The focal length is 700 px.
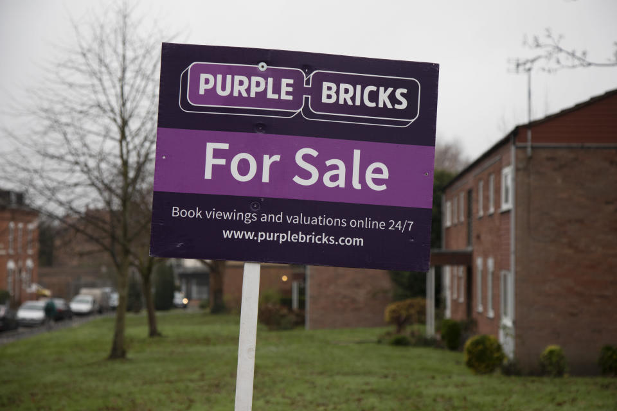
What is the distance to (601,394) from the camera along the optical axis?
531 inches

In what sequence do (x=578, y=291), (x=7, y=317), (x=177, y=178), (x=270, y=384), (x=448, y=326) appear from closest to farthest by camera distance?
(x=177, y=178) < (x=270, y=384) < (x=578, y=291) < (x=448, y=326) < (x=7, y=317)

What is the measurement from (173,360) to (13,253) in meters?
38.8

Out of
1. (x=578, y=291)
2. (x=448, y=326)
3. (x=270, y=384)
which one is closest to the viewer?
(x=270, y=384)

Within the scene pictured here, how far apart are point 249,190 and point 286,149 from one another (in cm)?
30

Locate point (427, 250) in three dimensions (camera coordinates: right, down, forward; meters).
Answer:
(0.64, 0.24, 3.79)

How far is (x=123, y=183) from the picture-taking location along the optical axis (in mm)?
21062

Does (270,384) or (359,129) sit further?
(270,384)

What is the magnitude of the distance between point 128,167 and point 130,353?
7012mm

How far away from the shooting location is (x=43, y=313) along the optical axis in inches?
1740

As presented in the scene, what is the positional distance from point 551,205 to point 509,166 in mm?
1787

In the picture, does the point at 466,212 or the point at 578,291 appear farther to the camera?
the point at 466,212

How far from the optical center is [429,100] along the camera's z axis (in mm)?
3854

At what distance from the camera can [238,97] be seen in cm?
383

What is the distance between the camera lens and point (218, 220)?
3.76 m

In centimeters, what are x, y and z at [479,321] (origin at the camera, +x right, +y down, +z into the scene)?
(644, 436, 2631)

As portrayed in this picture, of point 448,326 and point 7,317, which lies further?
point 7,317

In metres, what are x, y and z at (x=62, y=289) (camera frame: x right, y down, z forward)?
(-25.15, 8.58, 71.56)

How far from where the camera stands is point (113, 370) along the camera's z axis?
766 inches

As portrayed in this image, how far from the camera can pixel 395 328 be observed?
108ft

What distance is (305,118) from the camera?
3811 millimetres

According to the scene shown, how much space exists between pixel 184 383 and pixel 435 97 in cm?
1411

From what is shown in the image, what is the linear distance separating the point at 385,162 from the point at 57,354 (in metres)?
24.2
